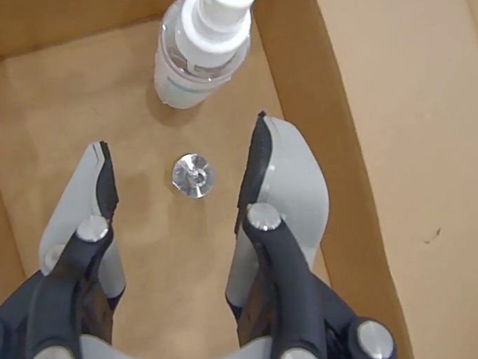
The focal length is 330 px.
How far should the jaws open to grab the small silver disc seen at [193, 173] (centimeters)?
Around 3.0 cm across.
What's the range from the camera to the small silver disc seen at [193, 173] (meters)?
Its depth is about 0.232 m.
